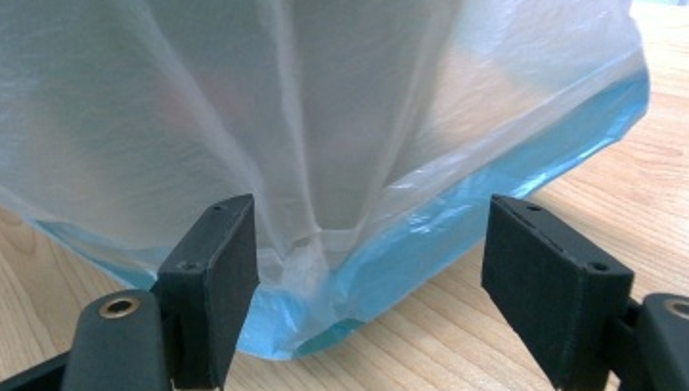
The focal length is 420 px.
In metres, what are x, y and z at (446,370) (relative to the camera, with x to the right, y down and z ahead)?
(0.039, 0.067, 0.160)

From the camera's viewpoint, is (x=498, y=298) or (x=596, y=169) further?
(x=596, y=169)

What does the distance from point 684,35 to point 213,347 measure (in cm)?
41.2

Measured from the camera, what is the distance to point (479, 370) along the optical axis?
158mm

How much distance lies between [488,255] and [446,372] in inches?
3.10

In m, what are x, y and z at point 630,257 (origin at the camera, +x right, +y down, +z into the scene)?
(0.126, 0.027, 0.185)

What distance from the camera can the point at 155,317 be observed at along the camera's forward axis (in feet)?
0.201

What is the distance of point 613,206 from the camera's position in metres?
0.209

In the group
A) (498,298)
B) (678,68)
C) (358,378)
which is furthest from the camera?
(678,68)

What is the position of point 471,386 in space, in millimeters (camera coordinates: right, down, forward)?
(47, 71, 154)

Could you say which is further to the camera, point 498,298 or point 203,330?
point 498,298

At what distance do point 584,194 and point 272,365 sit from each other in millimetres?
176

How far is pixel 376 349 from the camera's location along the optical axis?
0.558ft

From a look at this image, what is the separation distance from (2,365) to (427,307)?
20.1cm

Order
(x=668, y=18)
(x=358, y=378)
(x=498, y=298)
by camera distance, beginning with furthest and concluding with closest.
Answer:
(x=668, y=18) → (x=358, y=378) → (x=498, y=298)

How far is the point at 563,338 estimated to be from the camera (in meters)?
0.073

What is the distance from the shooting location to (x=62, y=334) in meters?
0.199

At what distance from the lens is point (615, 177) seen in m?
0.223

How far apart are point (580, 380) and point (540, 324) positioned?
11 millimetres

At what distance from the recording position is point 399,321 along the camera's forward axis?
179 mm

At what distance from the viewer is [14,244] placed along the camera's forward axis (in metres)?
0.259

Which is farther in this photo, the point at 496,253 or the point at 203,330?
the point at 496,253
